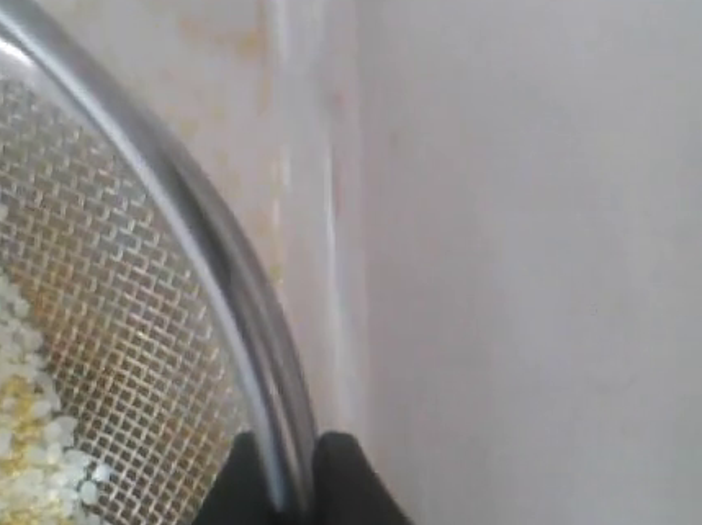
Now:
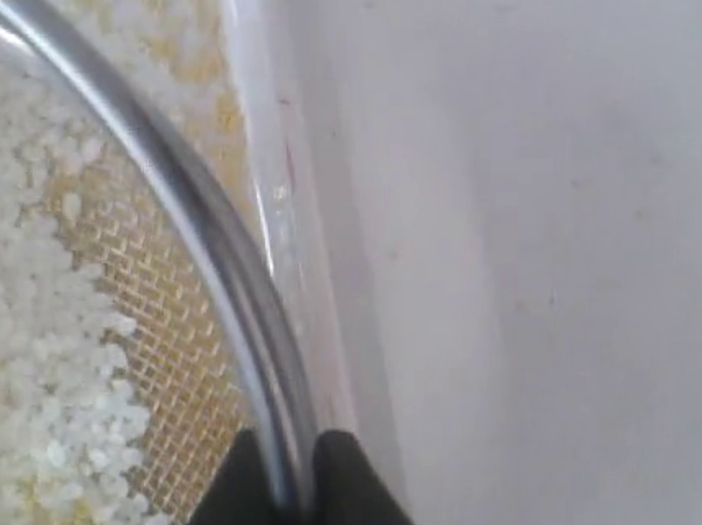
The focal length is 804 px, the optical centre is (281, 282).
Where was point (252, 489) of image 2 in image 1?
on the gripper
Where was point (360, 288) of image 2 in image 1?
[383, 358]
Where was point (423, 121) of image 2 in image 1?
[467, 172]
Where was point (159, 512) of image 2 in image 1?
out of view
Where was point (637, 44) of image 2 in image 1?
out of view
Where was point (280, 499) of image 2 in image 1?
on the gripper
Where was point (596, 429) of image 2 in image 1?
out of view
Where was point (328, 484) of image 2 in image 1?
on the gripper
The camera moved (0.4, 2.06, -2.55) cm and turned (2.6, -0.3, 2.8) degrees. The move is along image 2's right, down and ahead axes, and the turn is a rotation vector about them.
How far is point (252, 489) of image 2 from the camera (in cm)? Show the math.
Match in image 1: it moves with the camera, so can't triangulate
Depth ≈ 9.8 cm
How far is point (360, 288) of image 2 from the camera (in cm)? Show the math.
Match in image 1: (383, 358)
Lens distortion: small
Without the rotation = (383, 358) rotated by (-2.6, 0.3, -2.8) degrees = (392, 390)
Shift in y = 390 - 288 = 102 px
Pixels from centre = 390 - 282 = 108 px
Depth = (focal length · move down - pixels from centre · move ahead) / shift = (804 · 2.06 - 108 · (-2.55)) / 102 = (1656.24 - (-275.4)) / 102 = 1931.64 / 102 = 18.9 cm
